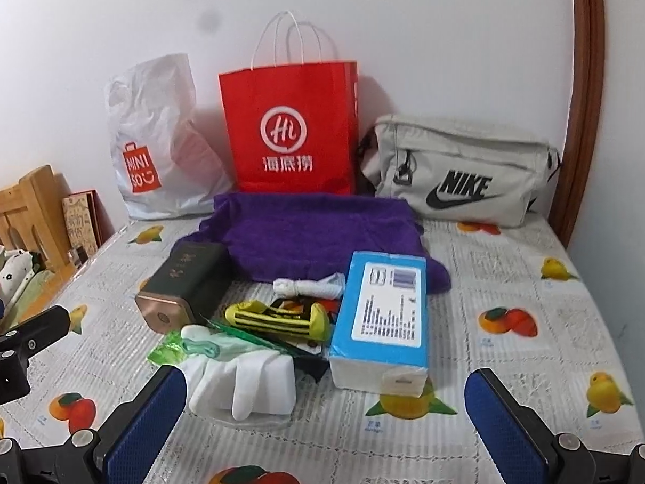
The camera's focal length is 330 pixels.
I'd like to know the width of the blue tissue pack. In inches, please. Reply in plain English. Probably around 3.5 inches.
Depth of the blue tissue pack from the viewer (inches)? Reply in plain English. The camera is 11.4 inches from the blue tissue pack.
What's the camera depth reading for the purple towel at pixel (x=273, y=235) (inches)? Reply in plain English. The depth is 21.5 inches.
